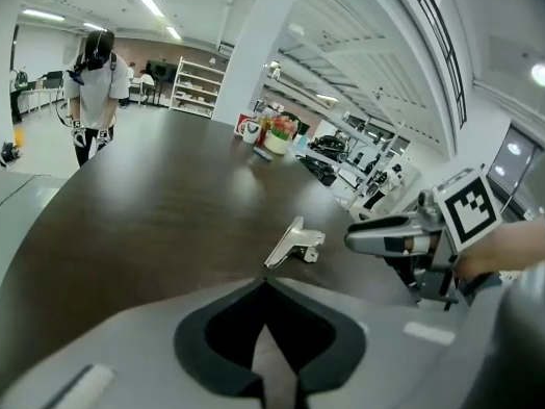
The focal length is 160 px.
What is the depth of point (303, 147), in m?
1.442
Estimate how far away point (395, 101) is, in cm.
248.4
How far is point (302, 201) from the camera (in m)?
0.456
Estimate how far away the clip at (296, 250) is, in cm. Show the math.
Actual size ≈ 7.6 cm
Endpoints: (280, 239), (314, 263)
Size in the image = √((314 - 280)² + (263 - 239)²) = 42 px
Distance from the camera = focal length × actual size / size in the image = 160 × 7.6 / 42 = 29.0 cm
